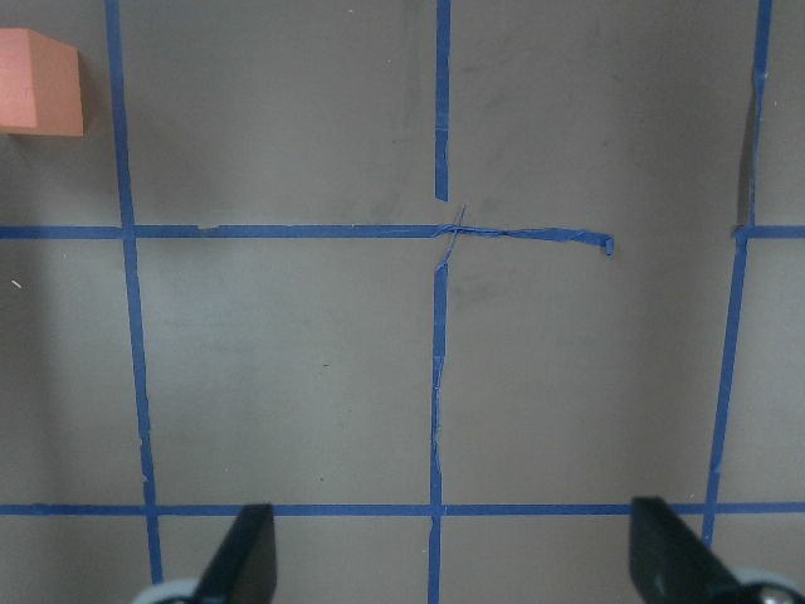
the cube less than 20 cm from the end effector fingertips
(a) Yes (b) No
b
